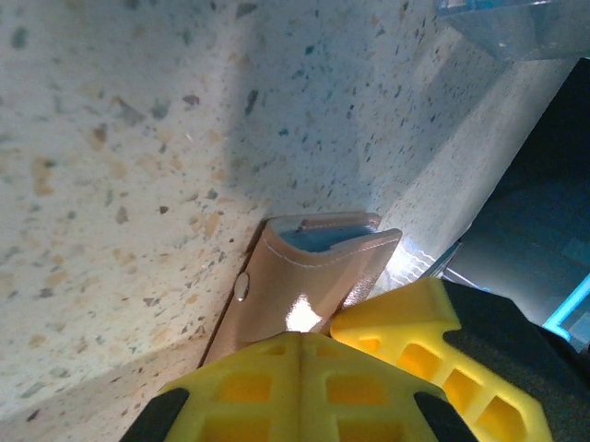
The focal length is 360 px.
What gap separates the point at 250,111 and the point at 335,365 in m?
0.051

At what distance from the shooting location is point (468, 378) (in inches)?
3.75

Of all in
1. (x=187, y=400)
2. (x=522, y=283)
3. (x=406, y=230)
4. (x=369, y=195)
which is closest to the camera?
(x=187, y=400)

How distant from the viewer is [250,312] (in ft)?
0.292

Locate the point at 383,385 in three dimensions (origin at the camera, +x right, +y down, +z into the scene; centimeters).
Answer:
(1.6, 3.0, 6.5)

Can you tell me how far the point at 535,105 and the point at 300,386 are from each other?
1.543ft

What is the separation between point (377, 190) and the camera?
137mm

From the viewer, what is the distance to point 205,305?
85mm

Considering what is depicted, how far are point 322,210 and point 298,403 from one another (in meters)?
0.059

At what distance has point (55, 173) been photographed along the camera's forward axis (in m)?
0.042

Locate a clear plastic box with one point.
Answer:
(516,22)

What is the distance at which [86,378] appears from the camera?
66 mm

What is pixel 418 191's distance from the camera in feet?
0.624

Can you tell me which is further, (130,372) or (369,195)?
(369,195)

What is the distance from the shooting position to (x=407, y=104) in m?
0.113

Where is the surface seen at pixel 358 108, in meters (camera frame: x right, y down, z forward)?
(0.016, -0.028, 0.090)

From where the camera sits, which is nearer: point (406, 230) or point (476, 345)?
point (476, 345)

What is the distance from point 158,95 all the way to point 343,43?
41 millimetres
